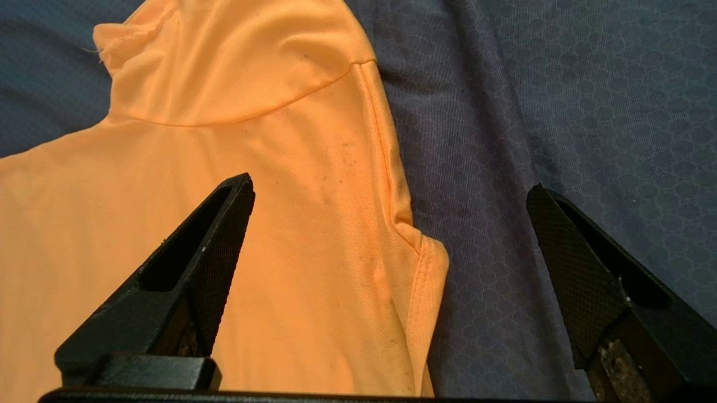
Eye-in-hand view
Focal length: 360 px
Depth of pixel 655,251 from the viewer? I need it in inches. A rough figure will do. About 6 inches.
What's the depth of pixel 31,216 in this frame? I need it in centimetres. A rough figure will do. About 30 centimetres.
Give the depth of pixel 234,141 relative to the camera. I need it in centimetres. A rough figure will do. About 23 centimetres.
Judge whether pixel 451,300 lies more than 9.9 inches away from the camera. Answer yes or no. No.
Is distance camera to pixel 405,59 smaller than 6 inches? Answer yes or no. No.
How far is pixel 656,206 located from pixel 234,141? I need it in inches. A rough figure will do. About 9 inches.
